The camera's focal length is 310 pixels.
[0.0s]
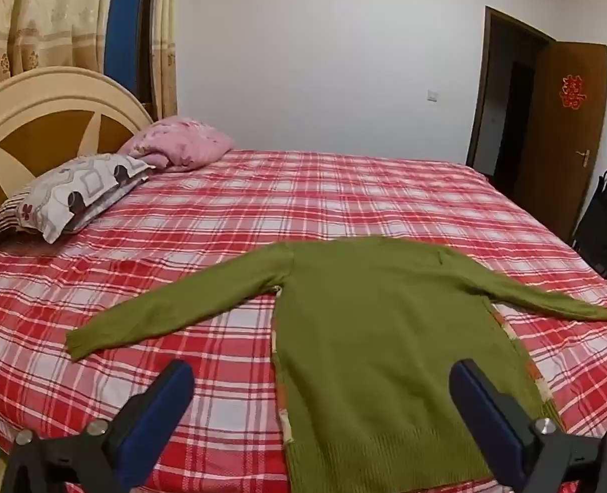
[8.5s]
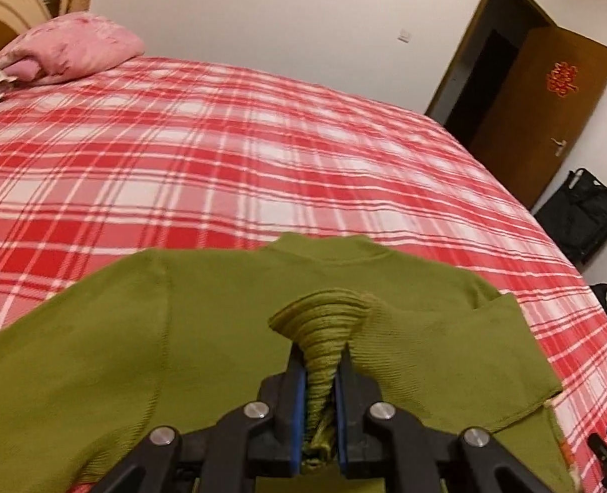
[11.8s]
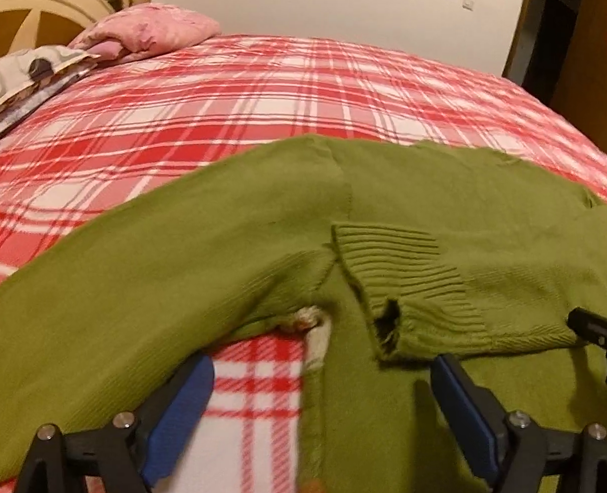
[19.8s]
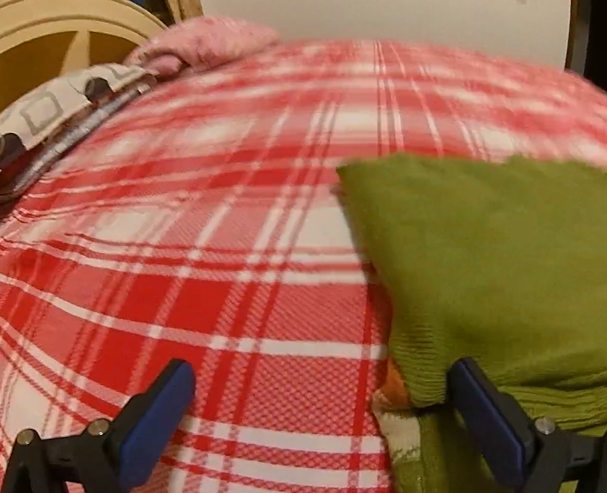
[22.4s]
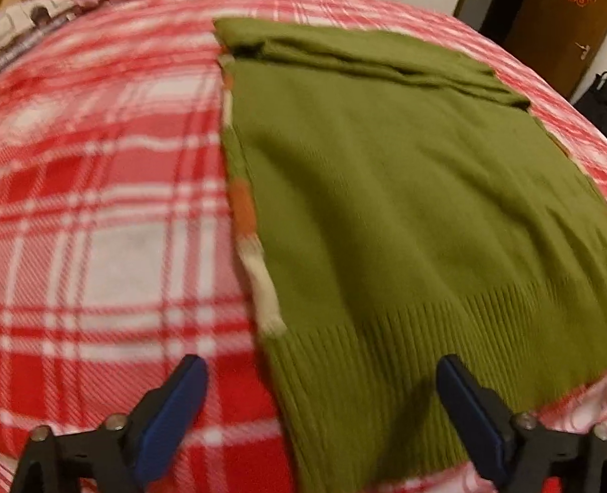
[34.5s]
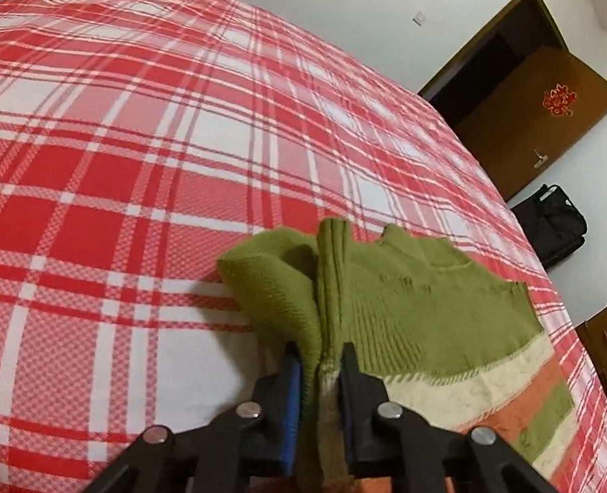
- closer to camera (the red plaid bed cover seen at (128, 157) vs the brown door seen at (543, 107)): The red plaid bed cover.
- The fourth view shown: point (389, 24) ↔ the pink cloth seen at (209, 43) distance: 1.21 m.
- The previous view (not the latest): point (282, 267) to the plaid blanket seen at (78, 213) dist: 0.11 m.
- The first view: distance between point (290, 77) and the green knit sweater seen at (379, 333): 2.05 m.
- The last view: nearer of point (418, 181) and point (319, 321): Point (319, 321).
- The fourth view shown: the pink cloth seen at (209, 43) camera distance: 0.71 m.
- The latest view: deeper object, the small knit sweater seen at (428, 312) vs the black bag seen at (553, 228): The black bag.
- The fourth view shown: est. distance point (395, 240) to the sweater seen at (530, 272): 0.07 m.
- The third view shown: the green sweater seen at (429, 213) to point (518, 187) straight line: 0.14 m.
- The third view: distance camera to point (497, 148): 0.32 m.
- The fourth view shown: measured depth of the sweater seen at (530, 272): 0.12 m.
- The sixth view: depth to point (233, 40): 0.37 m.
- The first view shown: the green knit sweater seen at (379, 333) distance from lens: 0.42 m.
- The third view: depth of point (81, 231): 0.15 m.
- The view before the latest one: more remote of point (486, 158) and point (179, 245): Point (486, 158).
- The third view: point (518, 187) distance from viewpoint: 0.24 m.
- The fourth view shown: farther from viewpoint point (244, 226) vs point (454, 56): Point (454, 56).
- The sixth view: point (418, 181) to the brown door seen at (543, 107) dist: 2.49 m.
